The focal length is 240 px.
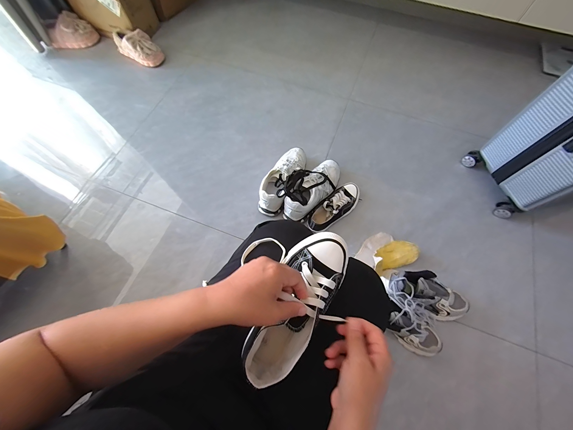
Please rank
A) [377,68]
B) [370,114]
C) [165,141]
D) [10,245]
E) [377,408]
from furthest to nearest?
[377,68], [370,114], [165,141], [10,245], [377,408]

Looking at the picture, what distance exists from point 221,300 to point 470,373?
2.802 feet

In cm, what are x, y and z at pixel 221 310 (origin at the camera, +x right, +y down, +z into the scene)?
(-6.8, 9.9, 25.1)

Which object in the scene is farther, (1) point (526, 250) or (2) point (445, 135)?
(2) point (445, 135)

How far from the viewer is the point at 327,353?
321mm

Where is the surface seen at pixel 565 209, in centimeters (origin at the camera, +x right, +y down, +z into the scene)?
(115.7, -2.3, 100.9)

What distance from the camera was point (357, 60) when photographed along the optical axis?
1.241 m

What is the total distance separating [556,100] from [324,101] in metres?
0.750

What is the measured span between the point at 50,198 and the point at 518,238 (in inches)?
69.67

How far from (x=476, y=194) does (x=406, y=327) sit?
658 millimetres

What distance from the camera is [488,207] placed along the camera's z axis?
94.4 cm

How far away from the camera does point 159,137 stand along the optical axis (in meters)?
0.996

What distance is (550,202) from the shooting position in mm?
773

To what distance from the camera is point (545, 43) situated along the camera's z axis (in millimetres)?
1412

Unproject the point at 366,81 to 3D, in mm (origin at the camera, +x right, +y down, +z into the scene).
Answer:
(388, -650, 1180)

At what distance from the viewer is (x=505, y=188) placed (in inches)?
34.28

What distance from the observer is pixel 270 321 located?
0.274 m

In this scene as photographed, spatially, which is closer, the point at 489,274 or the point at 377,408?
the point at 377,408

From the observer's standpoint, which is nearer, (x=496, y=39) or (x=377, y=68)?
(x=377, y=68)

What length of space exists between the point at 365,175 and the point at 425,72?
2.401 ft

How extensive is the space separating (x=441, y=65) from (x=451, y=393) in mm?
1448

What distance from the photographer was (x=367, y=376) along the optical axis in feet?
0.904

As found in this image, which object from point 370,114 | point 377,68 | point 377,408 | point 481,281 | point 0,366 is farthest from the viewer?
point 377,68
